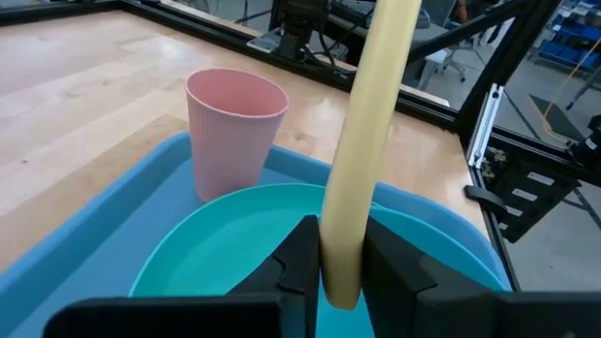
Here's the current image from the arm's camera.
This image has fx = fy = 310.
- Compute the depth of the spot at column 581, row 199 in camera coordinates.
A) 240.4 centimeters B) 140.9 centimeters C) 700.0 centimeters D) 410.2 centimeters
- A
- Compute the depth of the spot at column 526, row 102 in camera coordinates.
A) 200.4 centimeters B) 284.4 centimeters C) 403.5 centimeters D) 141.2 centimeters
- C
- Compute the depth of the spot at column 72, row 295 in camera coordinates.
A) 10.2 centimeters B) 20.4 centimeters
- B
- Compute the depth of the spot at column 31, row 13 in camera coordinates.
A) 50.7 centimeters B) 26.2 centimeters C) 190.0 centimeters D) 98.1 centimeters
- A
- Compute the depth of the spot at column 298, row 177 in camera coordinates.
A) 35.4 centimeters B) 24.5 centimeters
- A
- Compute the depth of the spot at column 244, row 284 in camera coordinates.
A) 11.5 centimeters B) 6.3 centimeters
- B
